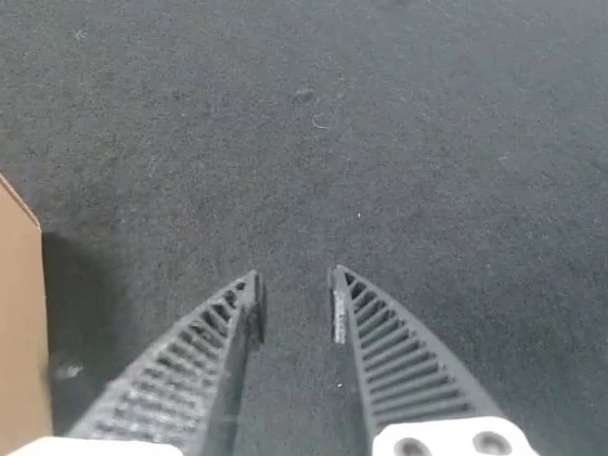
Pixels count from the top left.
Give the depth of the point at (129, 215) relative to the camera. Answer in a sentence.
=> I'd estimate 22.9 cm.
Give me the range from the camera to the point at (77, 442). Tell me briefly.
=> Approximately 7.9 cm.
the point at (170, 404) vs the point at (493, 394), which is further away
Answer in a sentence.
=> The point at (493, 394) sits farther back.
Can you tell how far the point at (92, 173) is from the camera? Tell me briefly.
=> About 24.1 cm from the camera.
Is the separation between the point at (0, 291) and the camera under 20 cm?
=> yes
